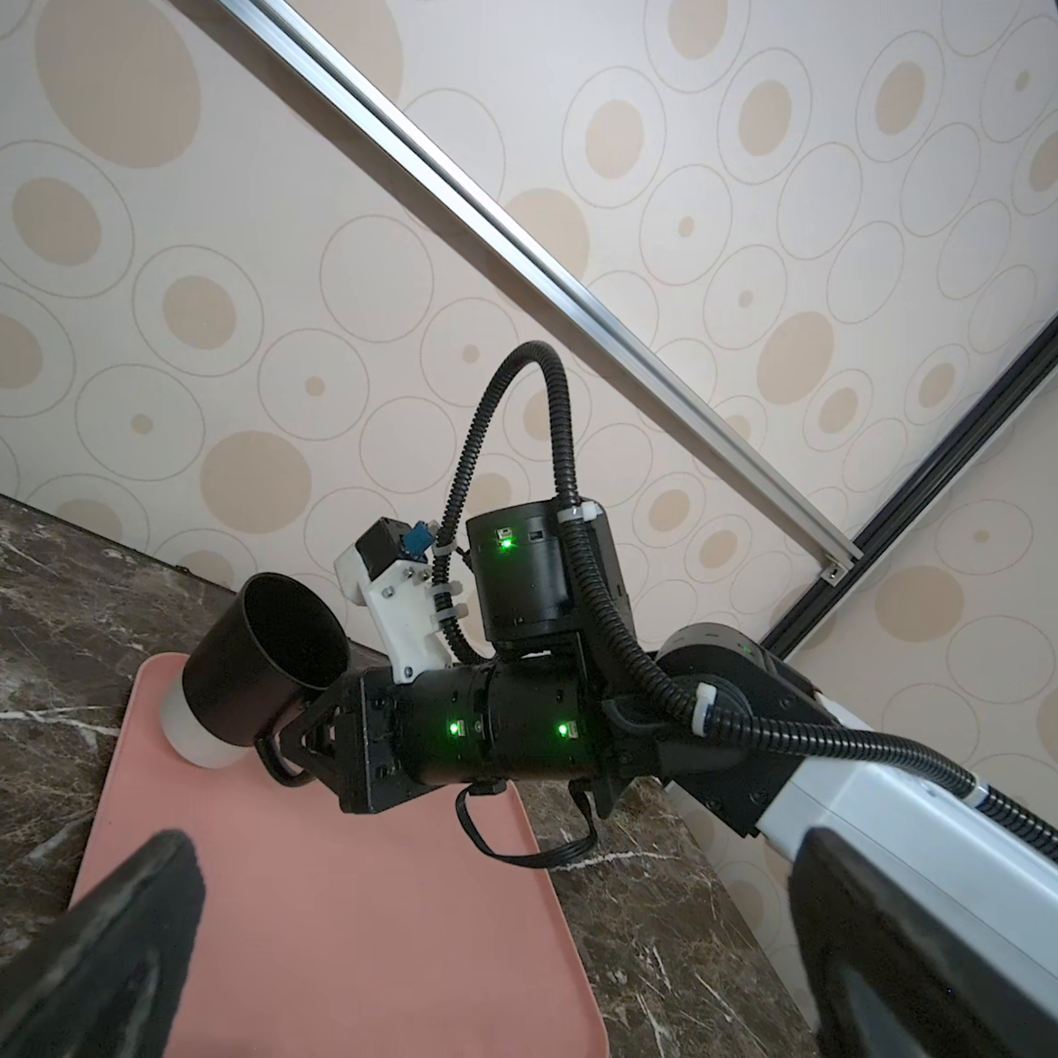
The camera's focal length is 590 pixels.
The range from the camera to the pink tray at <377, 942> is 39.8 centimeters.
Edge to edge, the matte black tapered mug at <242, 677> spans 6.7 centimeters.
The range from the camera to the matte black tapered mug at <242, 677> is 36.4 centimeters.
